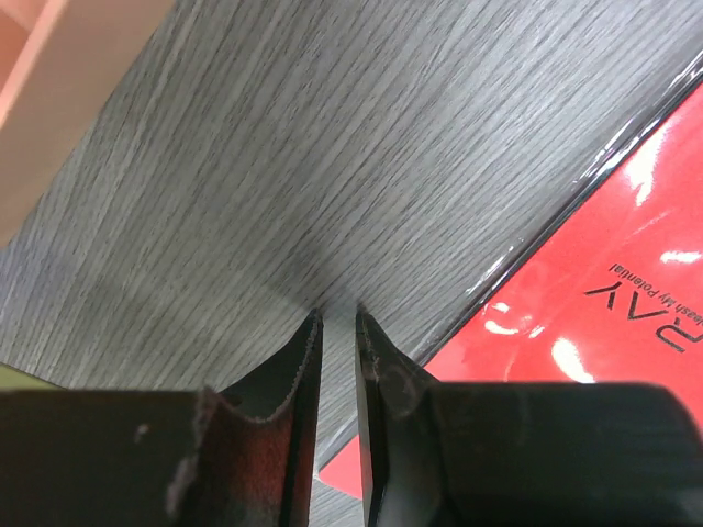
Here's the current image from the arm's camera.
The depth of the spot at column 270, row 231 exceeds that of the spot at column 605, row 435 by 10.1 cm.
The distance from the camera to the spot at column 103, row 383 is 18.5 cm.
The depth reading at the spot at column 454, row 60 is 10.2 cm.
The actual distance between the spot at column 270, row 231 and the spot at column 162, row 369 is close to 8.6 cm.
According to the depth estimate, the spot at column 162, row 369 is 17.6 cm from the camera.
